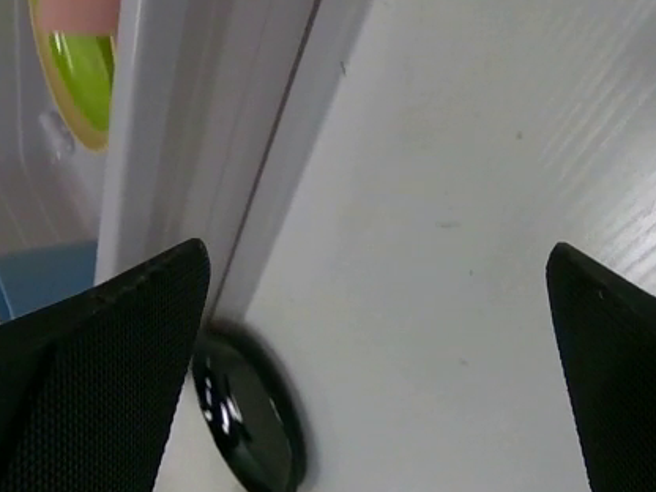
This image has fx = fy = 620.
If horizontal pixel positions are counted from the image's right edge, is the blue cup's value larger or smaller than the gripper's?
larger
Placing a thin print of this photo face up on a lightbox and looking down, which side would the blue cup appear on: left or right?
left
